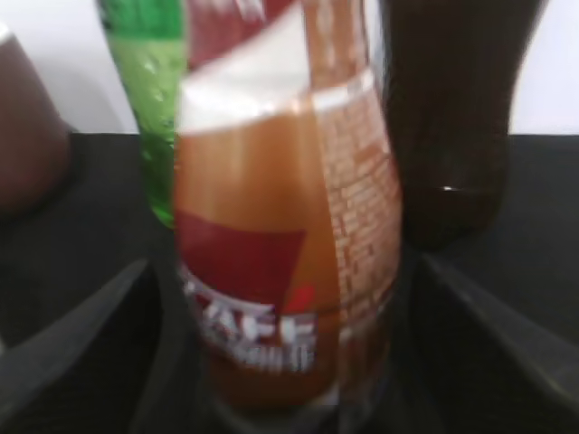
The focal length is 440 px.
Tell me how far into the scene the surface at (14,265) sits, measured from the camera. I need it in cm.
21.0 centimeters
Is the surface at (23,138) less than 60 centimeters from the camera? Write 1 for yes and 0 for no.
1
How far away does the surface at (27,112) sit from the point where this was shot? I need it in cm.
22.9 centimeters
